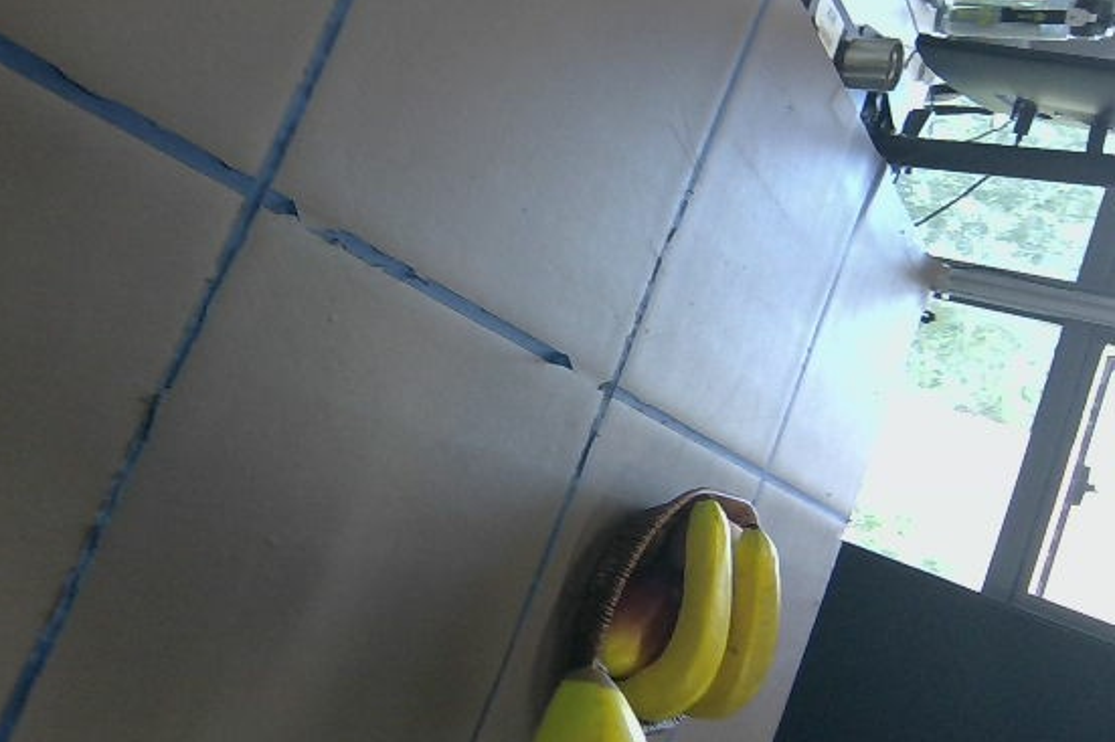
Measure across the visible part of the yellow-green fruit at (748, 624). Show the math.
Actual size ~ 15.1 cm
Endpoints: (722, 716), (771, 543)
Apparent size = sqrt((771 - 722)**2 + (716 - 543)**2) = 180 px
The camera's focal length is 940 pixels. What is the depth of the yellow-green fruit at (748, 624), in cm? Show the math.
Depth = focal length * actual size / apparent size = 940 * 15.1 / 180 = 78.9 cm
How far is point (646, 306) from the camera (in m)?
0.765
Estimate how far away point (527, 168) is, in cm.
60.7
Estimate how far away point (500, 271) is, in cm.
60.8
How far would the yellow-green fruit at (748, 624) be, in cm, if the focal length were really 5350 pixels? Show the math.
Depth = focal length * actual size / apparent size = 5350 * 15.1 / 180 = 448.8 cm
